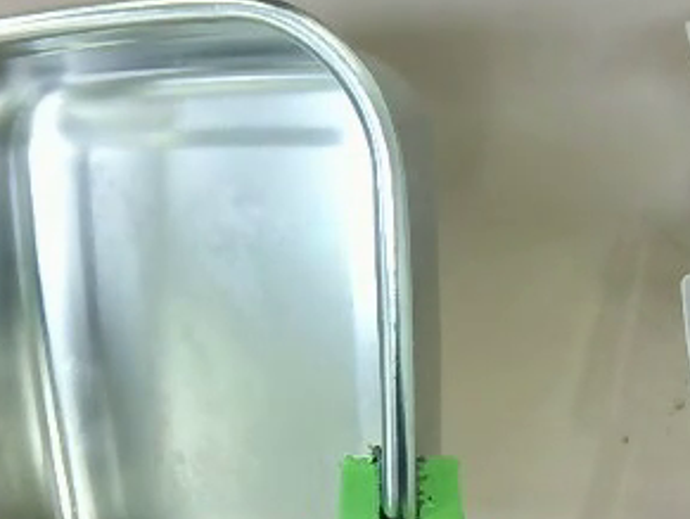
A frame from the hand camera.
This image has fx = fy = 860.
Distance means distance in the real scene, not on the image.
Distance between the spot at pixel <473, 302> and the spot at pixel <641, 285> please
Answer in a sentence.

Measured point to point, the spot at pixel <473, 302> and the spot at pixel <641, 285> are 6.7 cm apart.

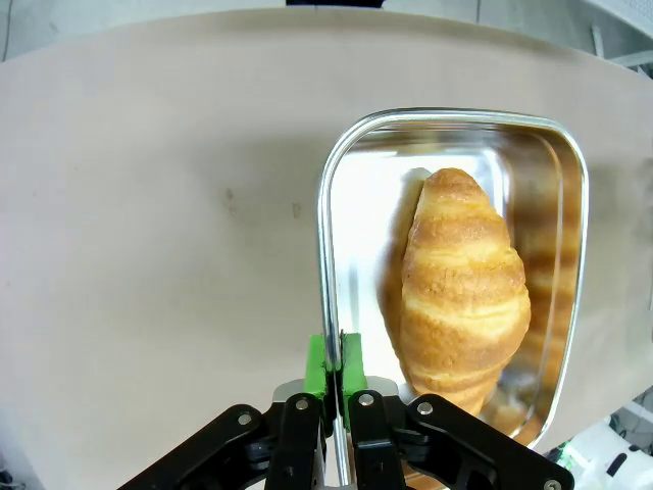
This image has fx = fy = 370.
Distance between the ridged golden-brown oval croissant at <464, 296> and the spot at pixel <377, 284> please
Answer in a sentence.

Measured point to point, the ridged golden-brown oval croissant at <464, 296> and the spot at pixel <377, 284> are 4.4 cm apart.

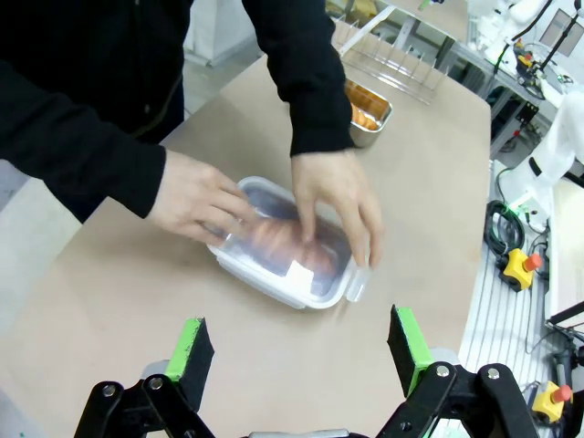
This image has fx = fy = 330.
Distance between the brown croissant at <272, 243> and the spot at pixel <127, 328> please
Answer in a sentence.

Measured point to point, the brown croissant at <272, 243> and the spot at pixel <127, 328> are 22.4 cm apart.

